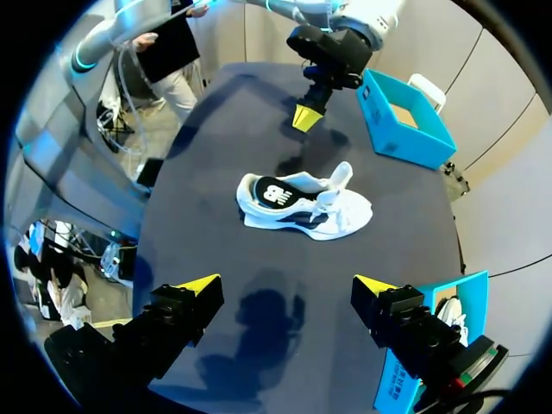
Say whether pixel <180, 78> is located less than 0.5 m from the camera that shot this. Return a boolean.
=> false
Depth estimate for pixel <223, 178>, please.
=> 43 cm
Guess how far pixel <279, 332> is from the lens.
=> 32 cm
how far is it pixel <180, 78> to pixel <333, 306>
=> 128 cm
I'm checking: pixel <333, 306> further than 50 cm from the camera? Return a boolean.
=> false
